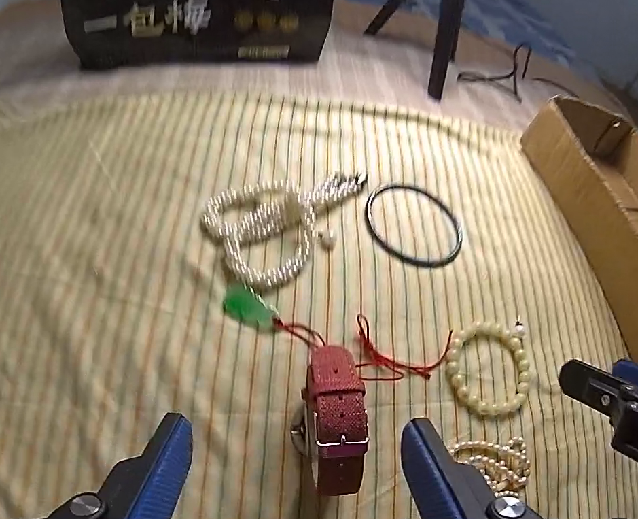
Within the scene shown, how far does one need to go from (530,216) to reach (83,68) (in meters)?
0.42

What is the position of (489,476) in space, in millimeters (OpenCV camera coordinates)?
(96, 115, 194)

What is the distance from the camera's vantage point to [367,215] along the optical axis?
0.887 ft

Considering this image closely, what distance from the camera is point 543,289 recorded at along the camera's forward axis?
270mm

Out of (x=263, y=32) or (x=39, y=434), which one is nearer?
(x=39, y=434)

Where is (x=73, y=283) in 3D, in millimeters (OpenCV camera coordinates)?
(-138, 10, 208)

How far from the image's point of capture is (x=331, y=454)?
0.471 ft

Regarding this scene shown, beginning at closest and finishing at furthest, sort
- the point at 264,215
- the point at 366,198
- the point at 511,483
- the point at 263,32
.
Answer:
the point at 511,483, the point at 264,215, the point at 366,198, the point at 263,32

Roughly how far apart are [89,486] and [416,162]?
0.30 m

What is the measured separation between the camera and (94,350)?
0.624 feet

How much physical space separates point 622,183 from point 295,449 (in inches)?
17.60

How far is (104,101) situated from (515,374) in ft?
1.17

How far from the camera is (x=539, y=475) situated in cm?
19.7

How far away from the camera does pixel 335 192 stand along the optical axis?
278 mm

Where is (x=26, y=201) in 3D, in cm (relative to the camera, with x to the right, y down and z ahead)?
(-19.3, -4.6, 22.9)

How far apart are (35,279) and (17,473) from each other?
110 millimetres

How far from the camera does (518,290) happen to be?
0.27m

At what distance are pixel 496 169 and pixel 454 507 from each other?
0.32m

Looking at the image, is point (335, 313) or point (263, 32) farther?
point (263, 32)

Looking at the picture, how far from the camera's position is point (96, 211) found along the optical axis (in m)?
0.24

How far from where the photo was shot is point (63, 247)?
0.22 metres

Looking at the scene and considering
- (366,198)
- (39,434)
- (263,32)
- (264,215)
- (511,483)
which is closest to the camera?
(39,434)

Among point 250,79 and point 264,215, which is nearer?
point 264,215
